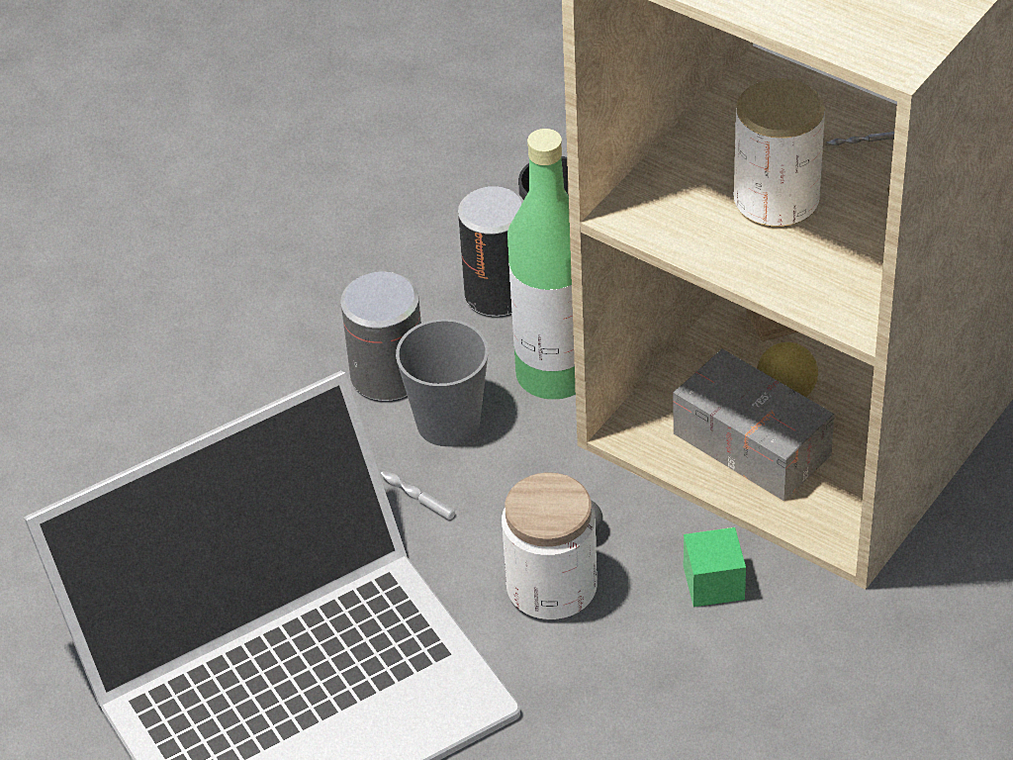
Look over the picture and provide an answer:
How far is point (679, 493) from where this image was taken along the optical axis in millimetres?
2420

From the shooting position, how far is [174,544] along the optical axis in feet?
7.438

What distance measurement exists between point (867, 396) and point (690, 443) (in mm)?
180

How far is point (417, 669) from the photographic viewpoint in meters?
2.284

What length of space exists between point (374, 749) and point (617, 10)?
0.659 metres

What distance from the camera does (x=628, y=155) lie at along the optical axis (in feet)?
7.464

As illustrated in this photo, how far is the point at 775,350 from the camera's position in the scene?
245.3 cm

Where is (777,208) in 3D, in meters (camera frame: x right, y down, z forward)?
(0.230, -0.146, 2.215)

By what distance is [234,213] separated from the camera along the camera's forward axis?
271.2 centimetres

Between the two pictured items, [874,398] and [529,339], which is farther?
[529,339]

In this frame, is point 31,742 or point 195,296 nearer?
point 31,742

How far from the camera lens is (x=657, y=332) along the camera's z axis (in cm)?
249.0

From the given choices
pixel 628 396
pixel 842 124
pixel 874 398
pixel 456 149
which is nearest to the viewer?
pixel 874 398

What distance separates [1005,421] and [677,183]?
43.2 centimetres

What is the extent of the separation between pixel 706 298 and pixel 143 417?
0.562m

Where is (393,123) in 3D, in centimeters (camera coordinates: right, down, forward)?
(-12.2, -27.6, 279.8)

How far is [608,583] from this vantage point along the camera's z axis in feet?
7.731
